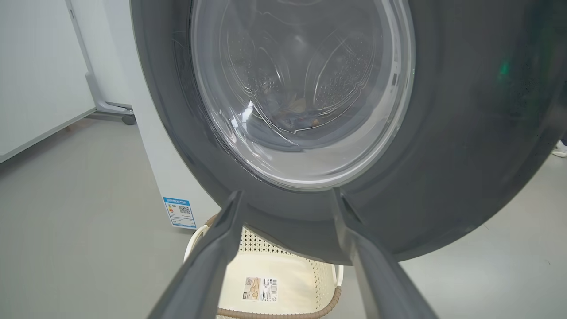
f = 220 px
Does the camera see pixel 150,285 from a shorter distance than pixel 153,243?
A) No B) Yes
B
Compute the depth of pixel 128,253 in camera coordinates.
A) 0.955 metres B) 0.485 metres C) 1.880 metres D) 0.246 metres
B
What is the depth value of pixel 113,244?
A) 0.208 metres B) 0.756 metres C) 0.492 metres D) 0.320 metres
C
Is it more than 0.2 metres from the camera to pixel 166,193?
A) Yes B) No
A
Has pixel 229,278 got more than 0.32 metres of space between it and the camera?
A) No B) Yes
B
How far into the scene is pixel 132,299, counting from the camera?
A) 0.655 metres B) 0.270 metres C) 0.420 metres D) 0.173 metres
C
